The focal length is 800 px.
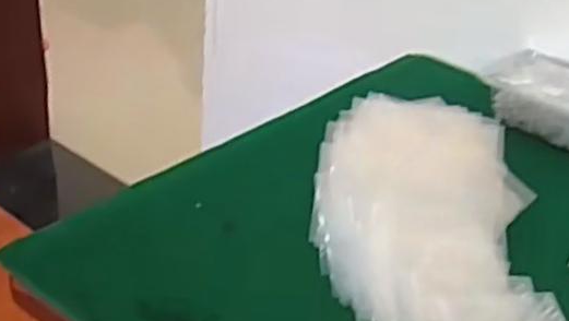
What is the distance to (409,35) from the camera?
1046 millimetres

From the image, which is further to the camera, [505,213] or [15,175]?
[15,175]

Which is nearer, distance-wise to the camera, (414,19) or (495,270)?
(495,270)

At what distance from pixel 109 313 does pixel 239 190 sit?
7.13 inches

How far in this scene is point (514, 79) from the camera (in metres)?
0.839

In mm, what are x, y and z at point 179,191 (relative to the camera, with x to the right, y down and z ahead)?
(-91, 27, 699)

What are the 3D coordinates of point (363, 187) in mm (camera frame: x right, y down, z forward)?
(59, 20, 594)

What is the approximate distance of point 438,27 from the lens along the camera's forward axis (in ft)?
3.361

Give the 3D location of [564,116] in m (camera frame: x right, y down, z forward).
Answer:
(0.284, -0.045, 0.801)

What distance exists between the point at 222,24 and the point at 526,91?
0.526 meters

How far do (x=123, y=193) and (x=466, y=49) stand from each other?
1.685 feet

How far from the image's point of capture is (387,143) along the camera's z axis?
63.7 centimetres

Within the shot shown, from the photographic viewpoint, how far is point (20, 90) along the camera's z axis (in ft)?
6.560

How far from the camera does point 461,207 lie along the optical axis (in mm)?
612

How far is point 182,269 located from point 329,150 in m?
0.150

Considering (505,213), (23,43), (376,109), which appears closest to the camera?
(505,213)

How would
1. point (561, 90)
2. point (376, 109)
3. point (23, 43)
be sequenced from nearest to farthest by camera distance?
point (376, 109) < point (561, 90) < point (23, 43)

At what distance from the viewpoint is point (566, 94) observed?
813 mm

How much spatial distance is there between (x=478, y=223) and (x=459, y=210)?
19mm

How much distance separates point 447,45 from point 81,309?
63.0 cm

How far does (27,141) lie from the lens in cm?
206.5

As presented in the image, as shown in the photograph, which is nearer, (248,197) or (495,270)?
(495,270)

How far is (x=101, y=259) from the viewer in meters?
0.614
